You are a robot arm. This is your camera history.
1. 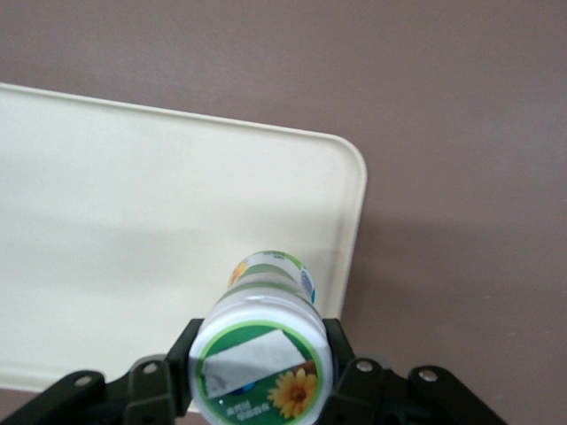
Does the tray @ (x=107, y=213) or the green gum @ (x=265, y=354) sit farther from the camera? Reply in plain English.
That's the tray.

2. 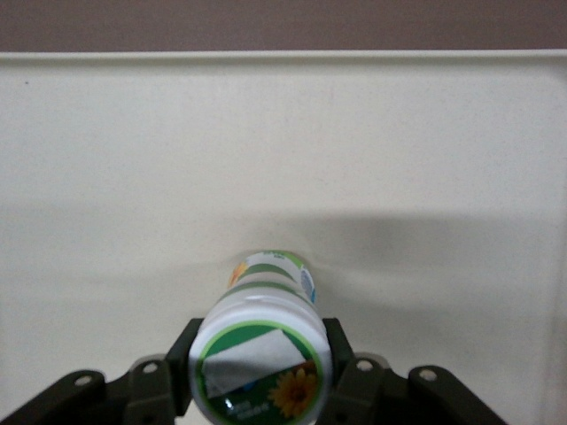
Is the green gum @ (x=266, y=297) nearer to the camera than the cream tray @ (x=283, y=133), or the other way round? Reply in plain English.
It looks like the green gum is nearer.

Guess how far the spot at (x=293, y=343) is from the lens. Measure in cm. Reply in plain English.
Maybe 12.3 cm.

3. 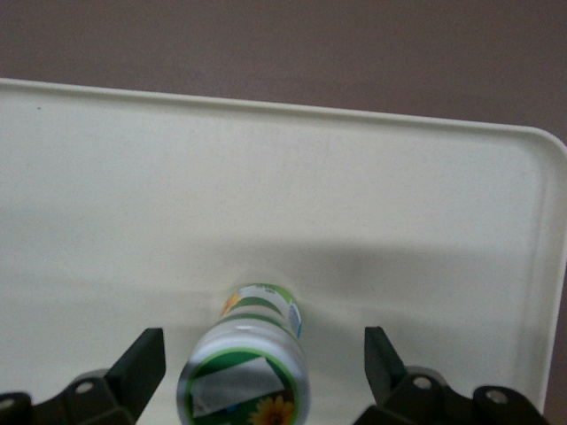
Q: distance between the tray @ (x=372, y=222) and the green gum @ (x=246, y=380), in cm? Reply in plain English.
12.2 cm or so.

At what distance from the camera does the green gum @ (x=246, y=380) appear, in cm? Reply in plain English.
Estimated at 13.7 cm.

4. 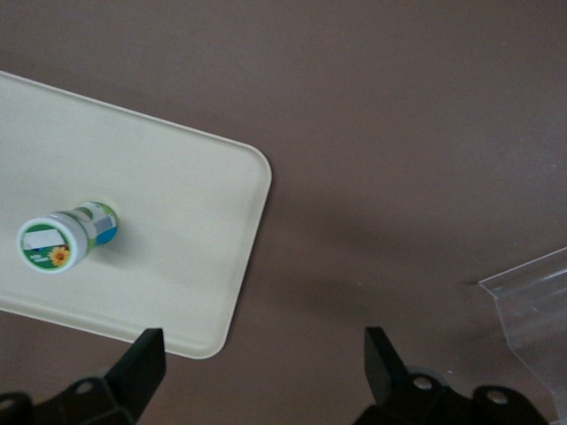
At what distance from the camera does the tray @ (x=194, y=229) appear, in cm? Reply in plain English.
Close to 39.1 cm.

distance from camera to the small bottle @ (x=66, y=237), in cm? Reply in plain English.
30.8 cm or so.

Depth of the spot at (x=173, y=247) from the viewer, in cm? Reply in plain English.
About 39.6 cm.

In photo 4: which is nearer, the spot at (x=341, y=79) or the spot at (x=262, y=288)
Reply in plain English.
The spot at (x=341, y=79) is in front.

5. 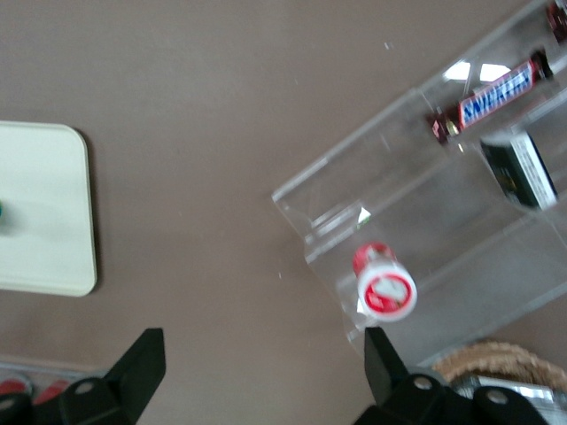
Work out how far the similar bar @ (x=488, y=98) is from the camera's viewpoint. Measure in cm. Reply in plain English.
I'd say 39.1 cm.

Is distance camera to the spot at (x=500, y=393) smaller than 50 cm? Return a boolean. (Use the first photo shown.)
true

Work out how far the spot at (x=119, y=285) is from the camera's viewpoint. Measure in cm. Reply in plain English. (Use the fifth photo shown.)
54.5 cm from the camera.

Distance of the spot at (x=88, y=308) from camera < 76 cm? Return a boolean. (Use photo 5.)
true

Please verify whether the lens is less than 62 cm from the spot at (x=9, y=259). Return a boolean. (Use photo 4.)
true

